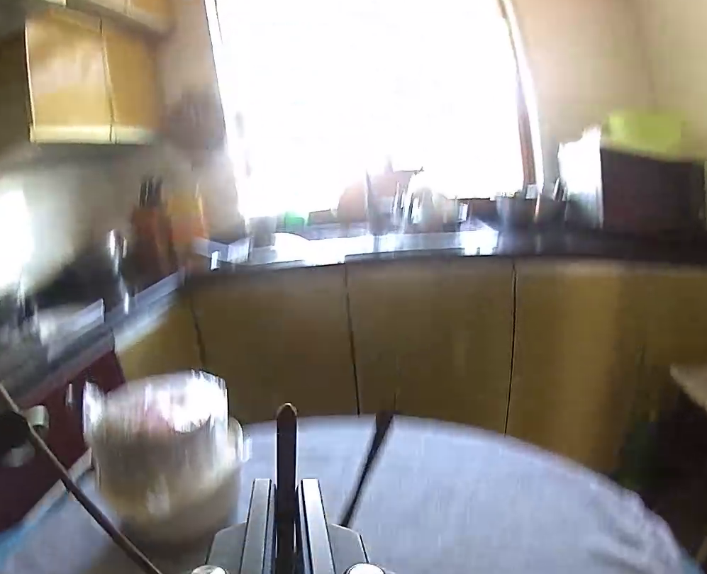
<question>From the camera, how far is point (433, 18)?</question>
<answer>approximately 1460 millimetres</answer>
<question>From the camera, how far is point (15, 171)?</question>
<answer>approximately 1083 millimetres</answer>
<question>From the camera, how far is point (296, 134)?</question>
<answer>approximately 1637 millimetres</answer>
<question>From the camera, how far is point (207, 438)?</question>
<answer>approximately 416 millimetres</answer>
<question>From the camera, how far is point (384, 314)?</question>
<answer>approximately 1099 millimetres</answer>
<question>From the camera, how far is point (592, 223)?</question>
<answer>approximately 1213 millimetres</answer>
